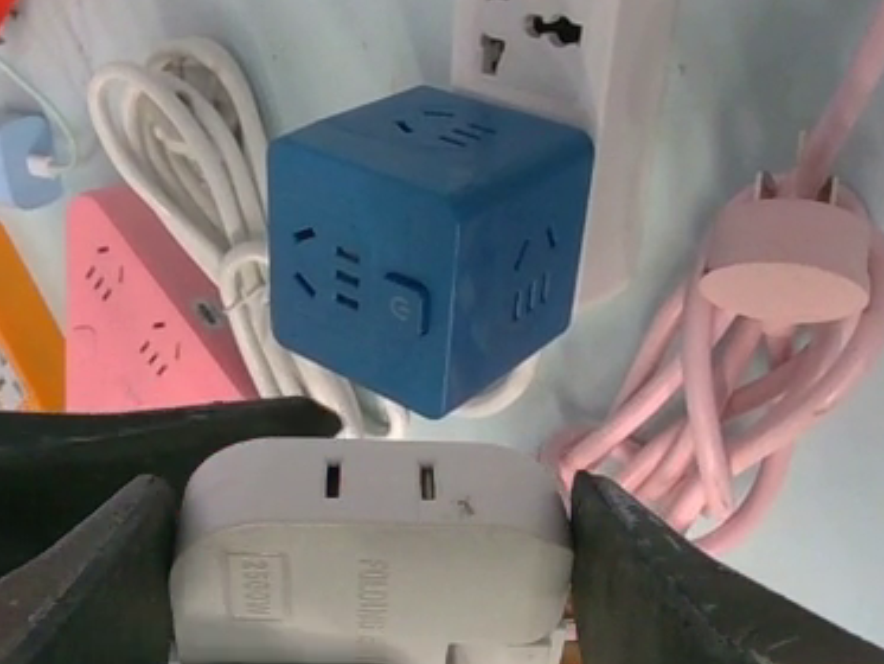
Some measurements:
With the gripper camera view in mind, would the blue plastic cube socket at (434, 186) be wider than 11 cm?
Nope.
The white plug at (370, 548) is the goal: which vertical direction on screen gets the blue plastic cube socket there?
Down.
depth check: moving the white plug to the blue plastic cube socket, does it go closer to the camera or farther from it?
Farther.
